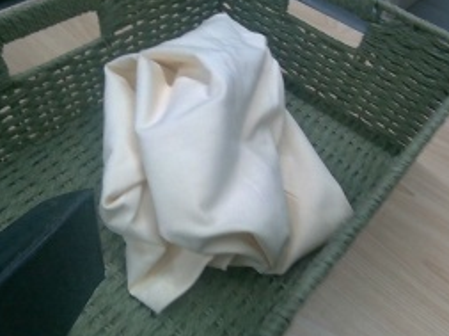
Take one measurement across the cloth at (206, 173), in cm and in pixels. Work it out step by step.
Real size ≈ 16.8 cm
Edge pixels: (152, 49), (247, 265)
Size in pixels = √((247 − 152)² + (265 − 49)²) = 236 px
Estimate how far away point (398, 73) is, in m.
0.324
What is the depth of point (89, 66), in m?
0.325
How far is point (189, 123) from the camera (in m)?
0.233
